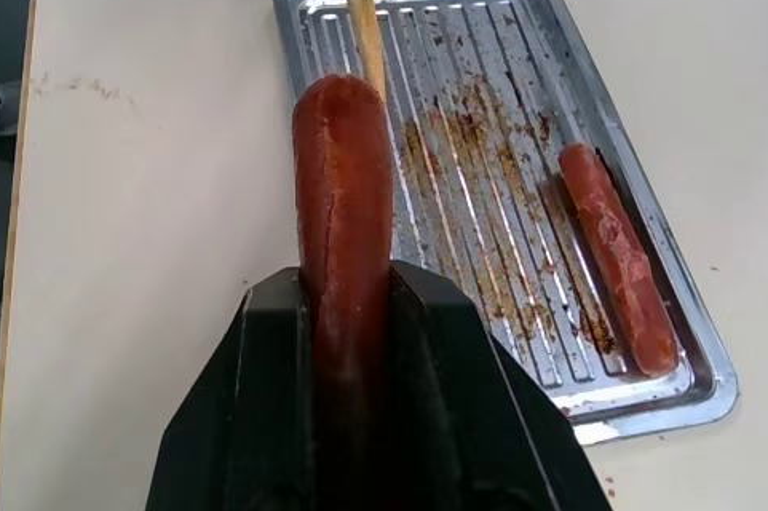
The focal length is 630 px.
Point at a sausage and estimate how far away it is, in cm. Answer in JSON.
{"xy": [623, 264], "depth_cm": 22.6}
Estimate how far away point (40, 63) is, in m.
0.286
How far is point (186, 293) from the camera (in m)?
0.238
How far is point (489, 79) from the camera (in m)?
0.275
